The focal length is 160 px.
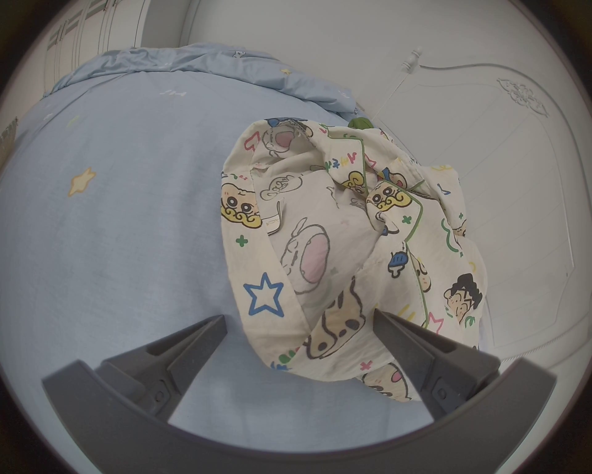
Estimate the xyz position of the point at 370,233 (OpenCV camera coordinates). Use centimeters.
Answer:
(5.0, -0.3, 10.1)

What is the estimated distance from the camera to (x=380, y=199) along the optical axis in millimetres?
132

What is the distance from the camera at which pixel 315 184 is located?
133 millimetres

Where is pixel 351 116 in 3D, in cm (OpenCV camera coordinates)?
(19.3, -42.3, 45.9)

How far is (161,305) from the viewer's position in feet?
0.241

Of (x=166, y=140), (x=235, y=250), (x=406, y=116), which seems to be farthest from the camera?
(x=406, y=116)

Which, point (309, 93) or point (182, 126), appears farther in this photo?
point (309, 93)

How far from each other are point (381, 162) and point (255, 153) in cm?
13.9

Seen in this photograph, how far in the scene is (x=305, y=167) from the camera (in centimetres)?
16.4

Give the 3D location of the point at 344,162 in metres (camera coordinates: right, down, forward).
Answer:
(0.050, -0.075, 0.149)

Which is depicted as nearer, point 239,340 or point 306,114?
point 239,340

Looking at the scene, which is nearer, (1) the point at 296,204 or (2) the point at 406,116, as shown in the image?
(1) the point at 296,204

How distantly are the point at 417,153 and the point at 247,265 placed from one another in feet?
2.462

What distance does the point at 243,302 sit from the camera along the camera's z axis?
0.092 metres

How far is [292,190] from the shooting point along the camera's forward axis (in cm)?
13.4

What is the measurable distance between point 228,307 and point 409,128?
2.911ft

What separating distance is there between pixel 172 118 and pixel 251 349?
0.901 ft

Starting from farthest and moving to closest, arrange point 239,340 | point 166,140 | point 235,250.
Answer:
1. point 166,140
2. point 235,250
3. point 239,340

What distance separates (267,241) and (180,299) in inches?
2.68

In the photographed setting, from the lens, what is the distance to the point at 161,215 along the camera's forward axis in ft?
0.321

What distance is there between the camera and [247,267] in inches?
4.03

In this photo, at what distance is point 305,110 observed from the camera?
336mm

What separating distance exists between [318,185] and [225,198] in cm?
7.9
